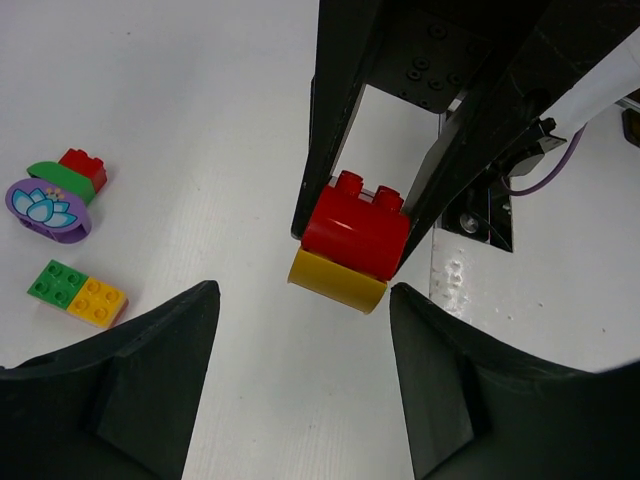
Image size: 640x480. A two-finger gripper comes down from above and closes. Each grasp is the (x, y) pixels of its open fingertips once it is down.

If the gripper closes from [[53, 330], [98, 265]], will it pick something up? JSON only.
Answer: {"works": true}

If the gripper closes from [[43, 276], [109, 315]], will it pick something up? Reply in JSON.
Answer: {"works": false, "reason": "finger_hits_object"}

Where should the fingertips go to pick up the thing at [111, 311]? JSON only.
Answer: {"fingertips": [[64, 328], [102, 273]]}

